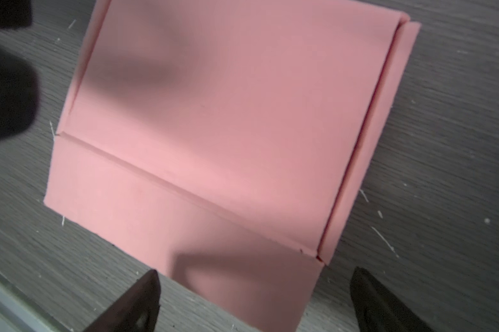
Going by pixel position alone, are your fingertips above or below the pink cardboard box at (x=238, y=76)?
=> below
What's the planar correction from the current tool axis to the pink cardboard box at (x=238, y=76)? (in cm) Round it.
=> left: 1 cm, then up: 8 cm
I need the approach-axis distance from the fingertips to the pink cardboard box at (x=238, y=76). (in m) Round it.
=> 0.04 m
